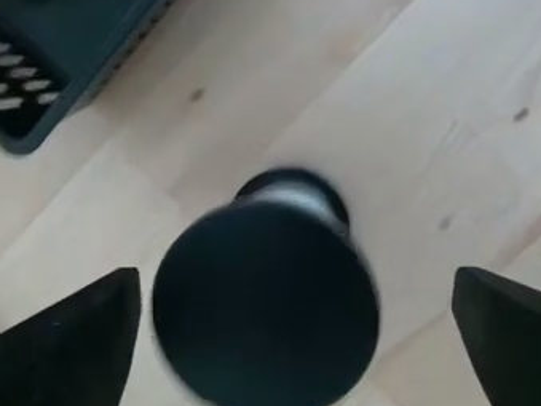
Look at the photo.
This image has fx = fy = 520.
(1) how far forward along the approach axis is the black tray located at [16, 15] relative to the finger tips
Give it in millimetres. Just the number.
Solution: 111
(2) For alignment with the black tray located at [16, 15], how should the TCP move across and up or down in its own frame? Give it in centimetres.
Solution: 9.8 to the left, then 5.3 up
